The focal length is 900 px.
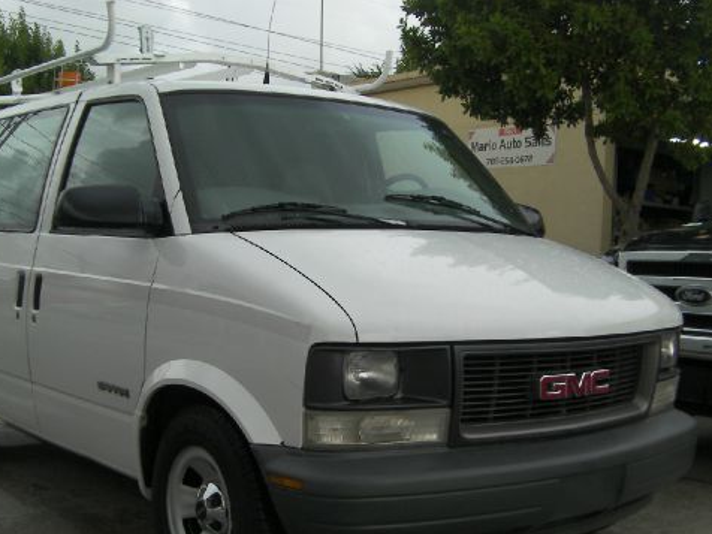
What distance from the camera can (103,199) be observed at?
340cm

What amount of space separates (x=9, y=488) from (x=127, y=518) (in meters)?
0.96

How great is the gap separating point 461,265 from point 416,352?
0.57m

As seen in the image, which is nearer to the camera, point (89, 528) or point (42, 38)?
point (89, 528)

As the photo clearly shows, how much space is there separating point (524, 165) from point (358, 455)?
11510 mm

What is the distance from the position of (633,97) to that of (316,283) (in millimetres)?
5733

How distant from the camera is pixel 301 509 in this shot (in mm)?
2719

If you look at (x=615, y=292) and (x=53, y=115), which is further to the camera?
(x=53, y=115)

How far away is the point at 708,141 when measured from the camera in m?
9.85

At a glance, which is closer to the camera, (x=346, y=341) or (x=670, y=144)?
(x=346, y=341)

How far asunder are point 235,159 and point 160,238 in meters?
0.47

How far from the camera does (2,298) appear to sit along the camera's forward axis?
4479mm

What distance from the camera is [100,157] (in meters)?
4.08

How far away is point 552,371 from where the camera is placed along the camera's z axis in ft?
10.2

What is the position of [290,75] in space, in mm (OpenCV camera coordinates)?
(-369, -1084, 5103)

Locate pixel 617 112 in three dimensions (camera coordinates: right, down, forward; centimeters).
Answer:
(225, -133, 783)

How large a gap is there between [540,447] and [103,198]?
6.04 ft

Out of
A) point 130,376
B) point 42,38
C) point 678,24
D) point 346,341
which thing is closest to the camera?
point 346,341

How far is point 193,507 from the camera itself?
3307 mm

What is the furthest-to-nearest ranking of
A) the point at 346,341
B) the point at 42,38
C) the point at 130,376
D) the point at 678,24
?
the point at 42,38 → the point at 678,24 → the point at 130,376 → the point at 346,341

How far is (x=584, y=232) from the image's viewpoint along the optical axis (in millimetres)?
13051

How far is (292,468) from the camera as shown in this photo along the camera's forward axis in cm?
275

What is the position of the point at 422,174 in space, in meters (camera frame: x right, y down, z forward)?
(0.32, -0.44, 4.30)
